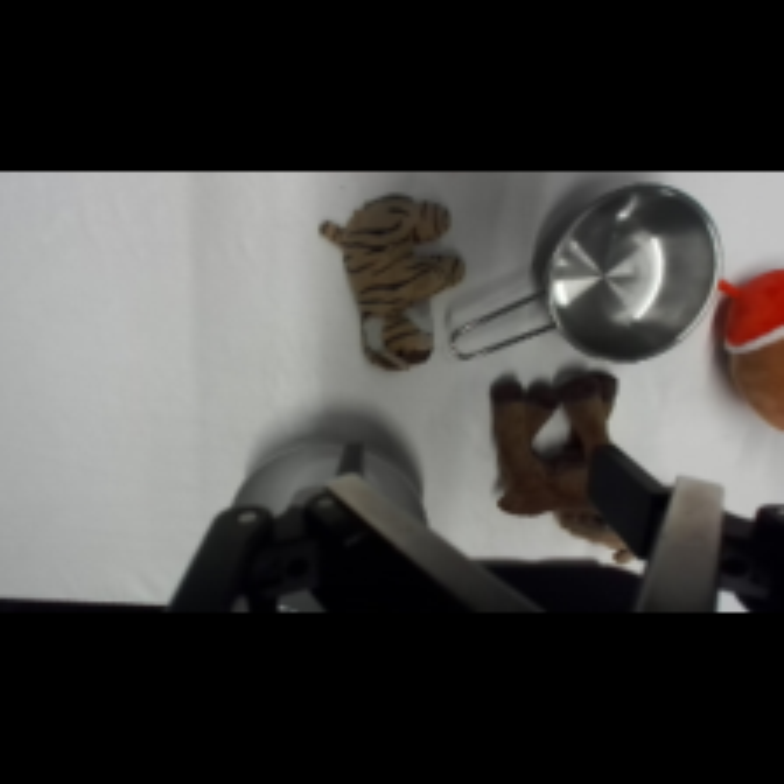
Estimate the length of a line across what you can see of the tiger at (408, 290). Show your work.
Actual span ≈ 11.9 cm
Endpoints: (376, 202), (431, 349)
Span in the image = √((431 - 376)² + (349 - 202)²) = 157 px
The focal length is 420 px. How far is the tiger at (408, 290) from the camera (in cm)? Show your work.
Distance = focal length · actual span / span in the image = 420 · 11.9 / 157 = 31.8 cm
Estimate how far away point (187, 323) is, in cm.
38.6
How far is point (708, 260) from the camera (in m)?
0.345
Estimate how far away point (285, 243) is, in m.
0.368
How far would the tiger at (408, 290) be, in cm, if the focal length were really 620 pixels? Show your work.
Distance = focal length · actual span / span in the image = 620 · 11.9 / 157 = 47.0 cm
